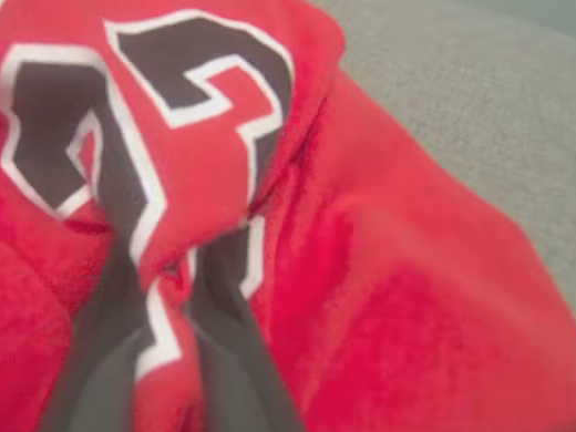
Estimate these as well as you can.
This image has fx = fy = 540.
Question: How far from the camera would you say pixel (x=414, y=12) is?
1. 256 millimeters 2. 160 millimeters
Answer: 1

Question: Work out how far pixel (x=545, y=212) is from the camera's viewpoint.
1. 191 millimeters 2. 92 millimeters
Answer: 1

Question: Pixel (x=572, y=109) closer than 400 millimeters to the lens?
1. Yes 2. No
Answer: 1

Question: How far away does pixel (x=381, y=39) sit from the point where this was shot?
1. 238 millimeters 2. 158 millimeters
Answer: 1

Question: In this image, which is closer: pixel (x=473, y=99) or pixel (x=506, y=33)?
1. pixel (x=473, y=99) 2. pixel (x=506, y=33)
Answer: 1

Question: How far off is pixel (x=545, y=212) from pixel (x=473, y=99)?
1. 204 millimeters 2. 54 millimeters 3. 395 millimeters 4. 105 millimeters
Answer: 2

Question: Measure the straight-line distance from pixel (x=381, y=39) to pixel (x=572, y=109).
1. 115 millimeters 2. 76 millimeters 3. 50 millimeters
Answer: 2

